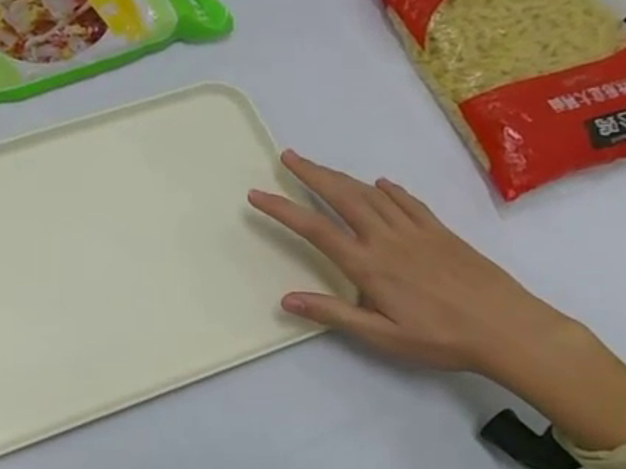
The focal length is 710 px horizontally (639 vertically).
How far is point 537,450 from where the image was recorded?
48.7 cm

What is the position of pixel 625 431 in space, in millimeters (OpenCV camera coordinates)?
(150, 107, 432)

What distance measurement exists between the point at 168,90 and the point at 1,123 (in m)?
0.128

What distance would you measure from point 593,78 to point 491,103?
81mm

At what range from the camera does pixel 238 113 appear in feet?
1.738

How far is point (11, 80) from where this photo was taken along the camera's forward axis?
0.474 metres

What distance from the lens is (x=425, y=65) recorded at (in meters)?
0.593

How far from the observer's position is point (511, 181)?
564 millimetres

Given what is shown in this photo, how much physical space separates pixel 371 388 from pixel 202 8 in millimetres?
325

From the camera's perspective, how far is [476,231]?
1.837 feet

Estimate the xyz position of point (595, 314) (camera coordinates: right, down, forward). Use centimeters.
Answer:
(18.2, 5.6, 56.1)

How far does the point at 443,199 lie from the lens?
0.564 m

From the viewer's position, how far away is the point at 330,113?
56.2 cm

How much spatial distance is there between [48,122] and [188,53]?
0.134 meters

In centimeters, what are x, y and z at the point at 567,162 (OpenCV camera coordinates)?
(17.6, -6.0, 57.8)

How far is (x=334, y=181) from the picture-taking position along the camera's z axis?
1.640 ft
